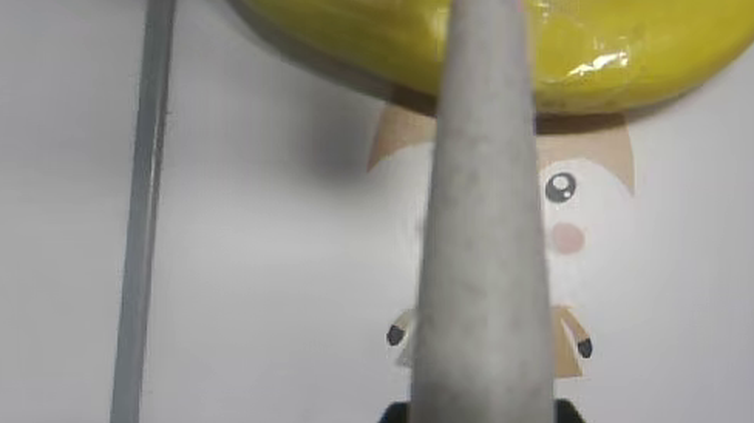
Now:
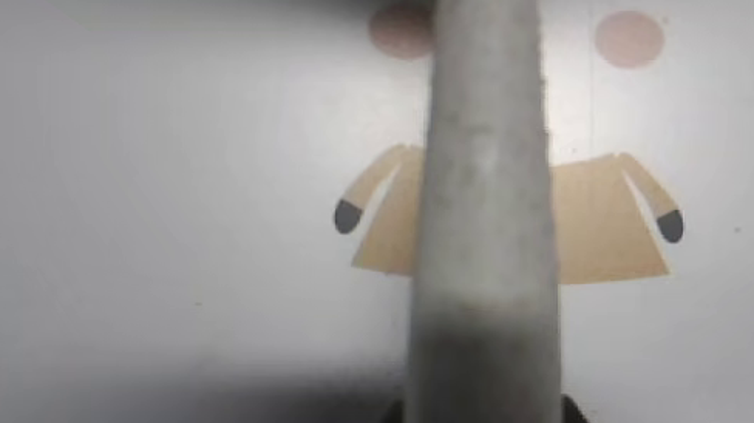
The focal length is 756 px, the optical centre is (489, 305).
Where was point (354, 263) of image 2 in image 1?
[398, 363]
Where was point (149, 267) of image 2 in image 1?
[269, 363]
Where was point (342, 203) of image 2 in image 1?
[393, 327]
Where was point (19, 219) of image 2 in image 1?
[188, 330]
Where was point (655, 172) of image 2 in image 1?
[578, 316]
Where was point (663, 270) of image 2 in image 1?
[579, 374]
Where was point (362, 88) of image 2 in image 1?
[408, 259]
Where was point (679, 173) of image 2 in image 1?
[592, 317]
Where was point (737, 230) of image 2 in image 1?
[624, 352]
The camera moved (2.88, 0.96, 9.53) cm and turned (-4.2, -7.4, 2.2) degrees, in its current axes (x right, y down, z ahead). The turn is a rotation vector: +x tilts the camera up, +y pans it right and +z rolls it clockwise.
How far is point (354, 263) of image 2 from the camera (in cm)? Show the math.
Match in image 1: (398, 363)
Lens distortion: small
Without the rotation = (398, 363) rotated by (4.2, 7.4, -2.2) degrees = (497, 309)
Disparity in x = 497 - 354 = 143 px
Pixels from centre = 497 - 489 = 8 px
Depth = (focal length * move right - pixels from centre * move ahead) / disparity = (756 * 2.88 - 8 * 9.53) / 143 = (2177.28 - 76.24) / 143 = 2101.04 / 143 = 14.7 cm
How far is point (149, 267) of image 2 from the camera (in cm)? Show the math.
Match in image 1: (269, 363)
Lens distortion: small
Without the rotation = (269, 363) rotated by (4.2, 7.4, -2.2) degrees = (373, 313)
Disparity in x = 373 - 149 = 224 px
Pixels from centre = 373 - 489 = -116 px
Depth = (focal length * move right - pixels from centre * move ahead) / disparity = (756 * 2.88 - (-116) * 9.53) / 224 = (2177.28 - (-1105.48)) / 224 = 3282.76 / 224 = 14.7 cm
